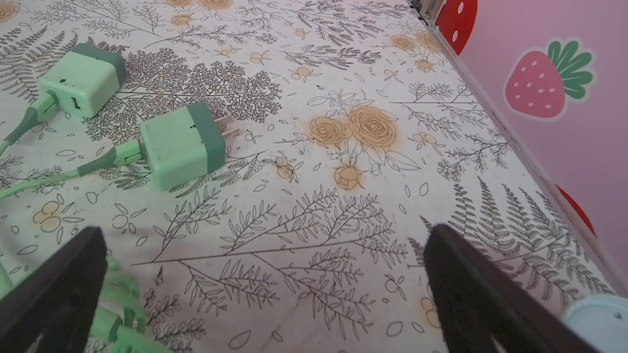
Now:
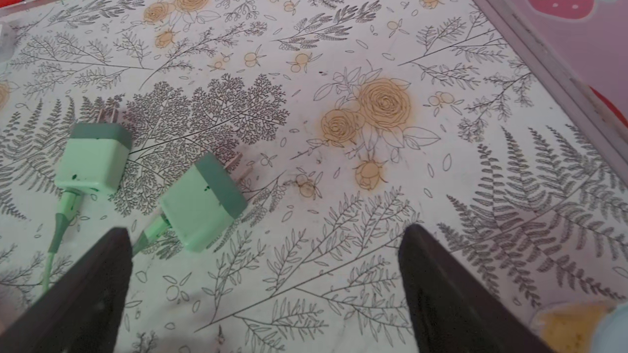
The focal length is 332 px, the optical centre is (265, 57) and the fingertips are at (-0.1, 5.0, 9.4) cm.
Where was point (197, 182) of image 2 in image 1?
[184, 119]
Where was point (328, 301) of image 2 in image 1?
[284, 276]
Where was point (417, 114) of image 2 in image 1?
[401, 143]
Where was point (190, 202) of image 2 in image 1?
[171, 134]
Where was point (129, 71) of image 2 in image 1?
[140, 32]
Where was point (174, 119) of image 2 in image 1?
[170, 78]
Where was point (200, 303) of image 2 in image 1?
[147, 240]
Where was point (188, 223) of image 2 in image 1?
[164, 149]
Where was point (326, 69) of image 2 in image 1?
[323, 85]
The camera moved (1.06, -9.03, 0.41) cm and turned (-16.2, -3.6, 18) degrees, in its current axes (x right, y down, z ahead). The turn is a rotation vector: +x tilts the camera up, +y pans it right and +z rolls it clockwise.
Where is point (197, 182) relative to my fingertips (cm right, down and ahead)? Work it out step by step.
In image 1: (184, 119)
Lens distortion: small
Without the rotation = (184, 119) rotated by (16.2, 3.6, -18) degrees = (215, 44)
Parallax in y = 44 − 182 = -138 px
Pixels from centre = 44 − 57 = -13 px
Depth = (focal length × move down − pixels from centre × move ahead) ÷ parallax = (332 × (-9.03) − (-13) × 0.41) ÷ (-138) = (-2997.96 − (-5.33)) ÷ (-138) = -2992.63 ÷ (-138) = 21.7 cm
Right of the camera ≈ -4.5 cm
Down from the camera ≈ 7.7 cm
Offset = (right, down, depth) − fingertips = (-4.5, 7.7, 21.7) − (-0.1, 5.0, 9.4) = (-4.4, 2.7, 12.3) cm
Between the fingers? no
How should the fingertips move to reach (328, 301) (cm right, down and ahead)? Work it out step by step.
In image 1: (284, 276)
Lens distortion: small
Without the rotation = (284, 276) rotated by (16.2, 3.6, -18) degrees = (347, 146)
Parallax in y = 146 − 301 = -155 px
Pixels from centre = 146 − 57 = 89 px
Depth = (focal length × move down − pixels from centre × move ahead) ÷ parallax = (332 × (-9.03) − 89 × 0.41) ÷ (-155) = (-2997.96 − 36.49) ÷ (-155) = -3034.45 ÷ (-155) = 19.6 cm
Right of the camera ≈ 3.7 cm
Down from the camera ≈ 13.5 cm
Offset = (right, down, depth) − fingertips = (3.7, 13.5, 19.6) − (-0.1, 5.0, 9.4) = (3.8, 8.5, 10.2) cm
Between the fingers? no
